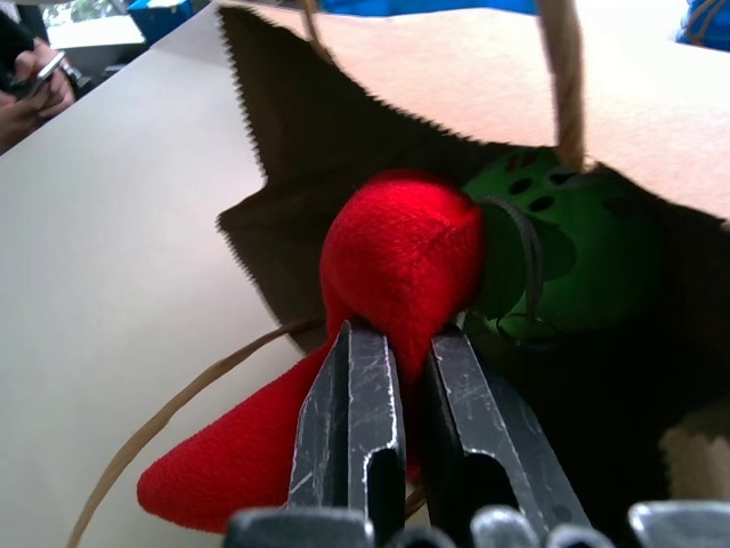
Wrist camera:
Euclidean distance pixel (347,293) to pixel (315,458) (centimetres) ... 3.3
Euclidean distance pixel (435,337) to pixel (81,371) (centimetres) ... 29.6
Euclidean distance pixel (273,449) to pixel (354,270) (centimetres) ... 4.3
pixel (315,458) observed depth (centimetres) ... 6.0
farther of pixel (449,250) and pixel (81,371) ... pixel (81,371)
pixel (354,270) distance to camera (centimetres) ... 8.3
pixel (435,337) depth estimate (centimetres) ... 7.7
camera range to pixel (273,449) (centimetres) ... 9.5
